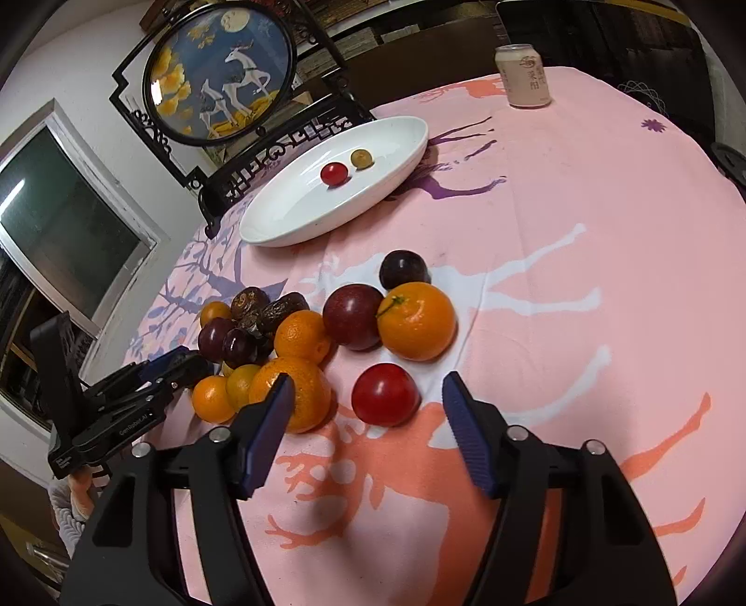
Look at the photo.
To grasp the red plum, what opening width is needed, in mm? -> 31 millimetres.
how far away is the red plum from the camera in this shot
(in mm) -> 123 millimetres.
